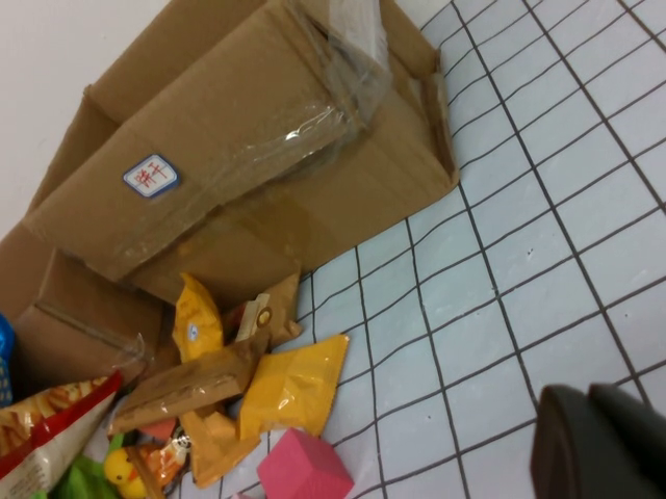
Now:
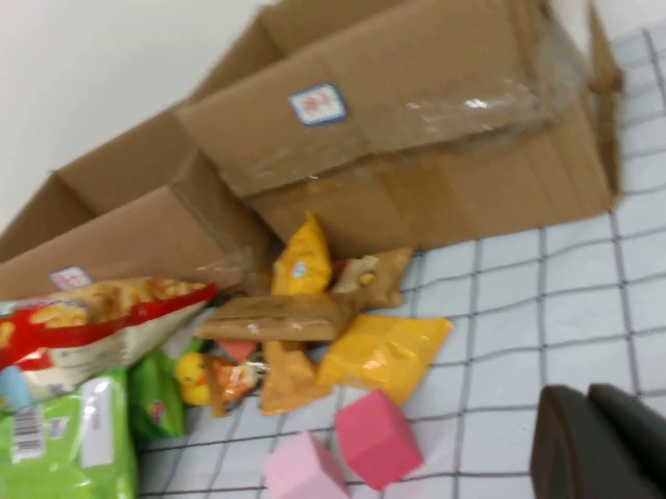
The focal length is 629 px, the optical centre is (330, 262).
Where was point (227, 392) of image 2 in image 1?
[161, 477]
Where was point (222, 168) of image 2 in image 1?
[86, 260]
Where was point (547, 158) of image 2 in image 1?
[379, 159]
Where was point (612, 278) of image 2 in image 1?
[474, 246]
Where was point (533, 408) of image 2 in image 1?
[434, 394]
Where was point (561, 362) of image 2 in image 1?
[446, 342]
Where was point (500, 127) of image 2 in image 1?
[323, 146]
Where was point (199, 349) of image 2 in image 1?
[123, 443]
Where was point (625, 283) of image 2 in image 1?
[484, 248]
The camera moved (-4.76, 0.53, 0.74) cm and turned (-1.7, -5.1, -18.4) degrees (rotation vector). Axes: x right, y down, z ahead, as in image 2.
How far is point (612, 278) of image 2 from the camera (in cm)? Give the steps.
Same point in image 1: (474, 246)
Lens distortion: small
Corrected for the turn = (474, 246) rotated by (1.7, 5.1, 18.4) degrees = (534, 284)
Shift in x = 534 − 612 = -78 px
Pixels from centre = 534 − 330 = 204 px
Depth = (focal length × move right − pixels from centre × move ahead) ÷ shift = (629 × (-4.76) − 204 × 0.74) ÷ (-78) = (-2994.04 − 150.96) ÷ (-78) = -3145 ÷ (-78) = 40.3 cm
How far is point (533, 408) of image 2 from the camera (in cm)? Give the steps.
Same point in image 1: (434, 394)
Lens distortion: small
Corrected for the turn = (434, 394) rotated by (1.7, 5.1, 18.4) degrees = (446, 412)
Shift in x = 446 − 533 = -87 px
Pixels from centre = 446 − 330 = 116 px
Depth = (focal length × move right − pixels from centre × move ahead) ÷ shift = (629 × (-4.76) − 116 × 0.74) ÷ (-87) = (-2994.04 − 85.84) ÷ (-87) = -3079.88 ÷ (-87) = 35.4 cm
